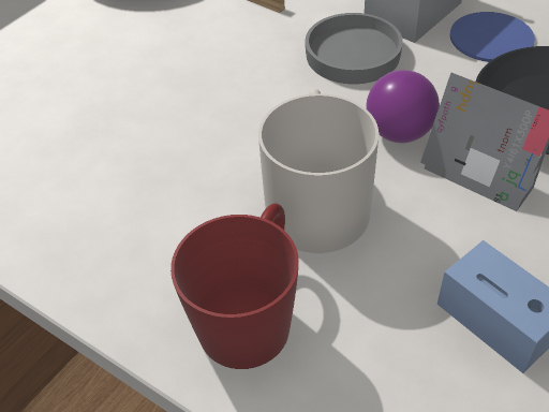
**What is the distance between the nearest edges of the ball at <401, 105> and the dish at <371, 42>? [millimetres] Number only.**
49

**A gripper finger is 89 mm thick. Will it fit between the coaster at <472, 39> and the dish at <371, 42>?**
No

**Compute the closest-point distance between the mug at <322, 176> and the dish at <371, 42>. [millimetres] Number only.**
100

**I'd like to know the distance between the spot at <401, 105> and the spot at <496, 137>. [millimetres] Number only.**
85

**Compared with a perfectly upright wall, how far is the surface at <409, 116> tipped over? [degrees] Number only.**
25

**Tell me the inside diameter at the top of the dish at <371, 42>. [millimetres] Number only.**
95

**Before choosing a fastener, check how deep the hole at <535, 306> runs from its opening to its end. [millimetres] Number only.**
11

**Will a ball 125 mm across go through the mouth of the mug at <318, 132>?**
No

